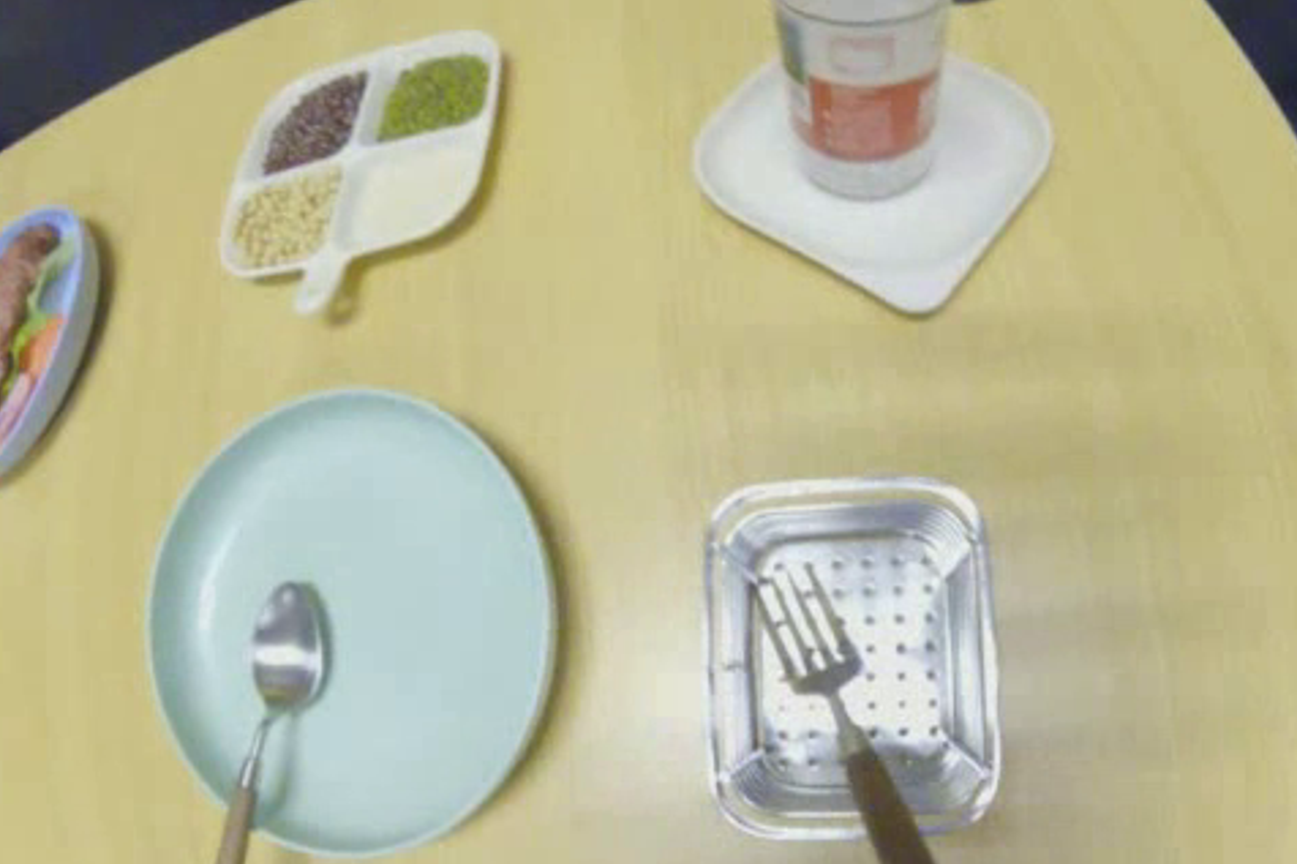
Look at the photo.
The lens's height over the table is 0.316 m.
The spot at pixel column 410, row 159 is 0.016 m above the table.
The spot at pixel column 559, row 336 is 0.000 m above the table.
